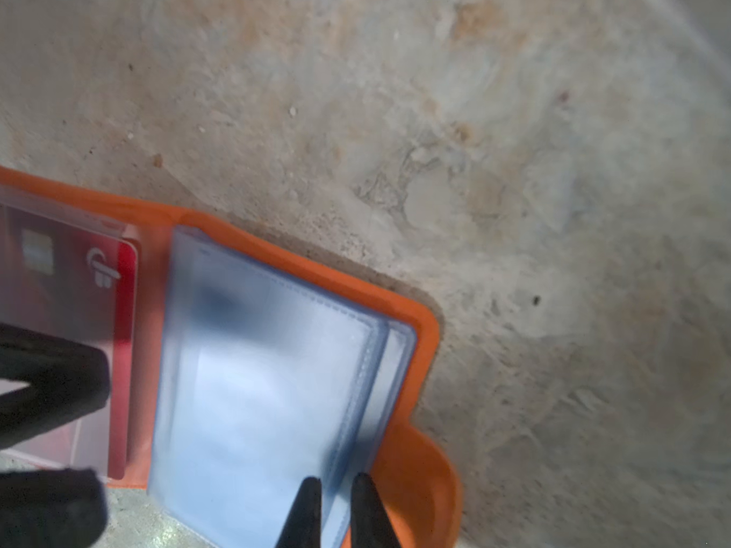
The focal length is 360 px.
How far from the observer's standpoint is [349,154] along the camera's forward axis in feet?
0.281

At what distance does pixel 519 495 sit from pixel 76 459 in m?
0.141

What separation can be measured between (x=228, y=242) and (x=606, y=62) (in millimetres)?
88

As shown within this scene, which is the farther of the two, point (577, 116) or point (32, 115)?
point (32, 115)

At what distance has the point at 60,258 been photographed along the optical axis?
0.089m

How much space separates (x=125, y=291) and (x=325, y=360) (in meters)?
0.058

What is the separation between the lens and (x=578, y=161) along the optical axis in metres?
0.073

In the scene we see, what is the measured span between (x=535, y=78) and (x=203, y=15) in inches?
3.11

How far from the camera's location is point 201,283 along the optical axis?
9.6 centimetres

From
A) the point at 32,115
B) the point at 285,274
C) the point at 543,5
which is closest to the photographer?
the point at 543,5

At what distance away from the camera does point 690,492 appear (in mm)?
78

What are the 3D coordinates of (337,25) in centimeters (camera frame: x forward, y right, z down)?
(8.1, -0.7, -5.1)

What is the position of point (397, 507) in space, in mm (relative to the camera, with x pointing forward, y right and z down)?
(93, 8, 57)

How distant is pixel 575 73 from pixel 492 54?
15 millimetres

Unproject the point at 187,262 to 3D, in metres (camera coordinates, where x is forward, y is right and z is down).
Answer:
(0.096, -0.050, -0.003)

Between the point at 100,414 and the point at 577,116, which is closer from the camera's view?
the point at 577,116

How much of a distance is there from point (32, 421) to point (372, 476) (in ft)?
0.274

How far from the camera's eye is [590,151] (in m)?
0.072

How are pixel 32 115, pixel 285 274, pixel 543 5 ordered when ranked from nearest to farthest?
pixel 543 5 → pixel 285 274 → pixel 32 115

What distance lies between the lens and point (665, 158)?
0.069 meters

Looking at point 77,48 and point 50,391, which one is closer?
point 50,391

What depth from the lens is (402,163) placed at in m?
0.083

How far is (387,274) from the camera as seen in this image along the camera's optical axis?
3.49 inches
